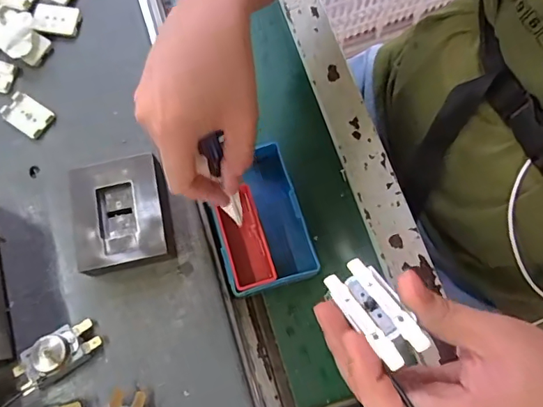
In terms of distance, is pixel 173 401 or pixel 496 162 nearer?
pixel 173 401

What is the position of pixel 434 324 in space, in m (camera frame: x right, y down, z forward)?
(0.078, 0.058, 0.226)

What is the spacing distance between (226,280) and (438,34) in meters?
0.284

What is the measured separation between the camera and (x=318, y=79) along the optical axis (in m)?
0.439

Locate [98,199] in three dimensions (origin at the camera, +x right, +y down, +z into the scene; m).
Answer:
(-0.130, -0.003, 0.357)

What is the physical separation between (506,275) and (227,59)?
0.330m

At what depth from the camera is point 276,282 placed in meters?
0.362

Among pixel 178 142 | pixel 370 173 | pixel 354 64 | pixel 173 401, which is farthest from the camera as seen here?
pixel 354 64

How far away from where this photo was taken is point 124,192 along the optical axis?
36.1 centimetres

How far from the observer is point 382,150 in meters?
0.416

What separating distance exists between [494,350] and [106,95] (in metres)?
0.343

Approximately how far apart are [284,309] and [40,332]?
0.185 m

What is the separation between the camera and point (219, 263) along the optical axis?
0.364 meters

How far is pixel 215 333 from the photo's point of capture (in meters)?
0.351

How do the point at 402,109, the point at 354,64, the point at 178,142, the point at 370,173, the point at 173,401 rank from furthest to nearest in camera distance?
the point at 354,64 → the point at 402,109 → the point at 370,173 → the point at 173,401 → the point at 178,142

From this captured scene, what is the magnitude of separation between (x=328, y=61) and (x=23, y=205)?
0.963 ft

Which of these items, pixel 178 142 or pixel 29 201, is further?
pixel 29 201

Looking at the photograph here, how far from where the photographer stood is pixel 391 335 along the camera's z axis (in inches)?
8.85

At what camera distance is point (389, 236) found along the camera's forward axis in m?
0.392

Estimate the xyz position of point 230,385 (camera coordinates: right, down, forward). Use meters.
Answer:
(-0.030, 0.132, 0.343)

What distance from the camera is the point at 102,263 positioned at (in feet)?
1.112

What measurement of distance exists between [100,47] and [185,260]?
0.681 feet

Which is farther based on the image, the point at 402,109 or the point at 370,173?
the point at 402,109
